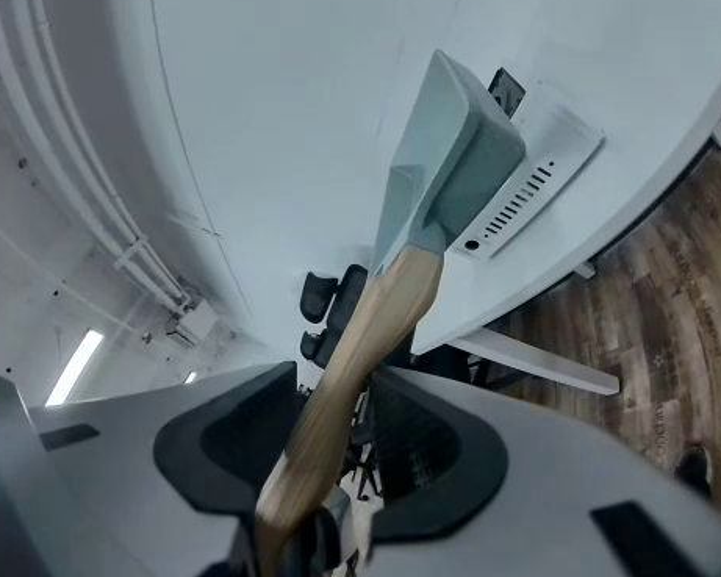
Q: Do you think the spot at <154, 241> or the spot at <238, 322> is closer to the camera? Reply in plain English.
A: The nearer one is the spot at <154, 241>.
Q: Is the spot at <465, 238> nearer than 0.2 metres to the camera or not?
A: Nope.
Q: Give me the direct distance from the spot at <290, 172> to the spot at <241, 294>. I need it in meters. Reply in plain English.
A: 1.84 metres or so.
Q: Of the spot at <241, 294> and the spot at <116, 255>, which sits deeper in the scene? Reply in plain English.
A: The spot at <241, 294> lies farther out.
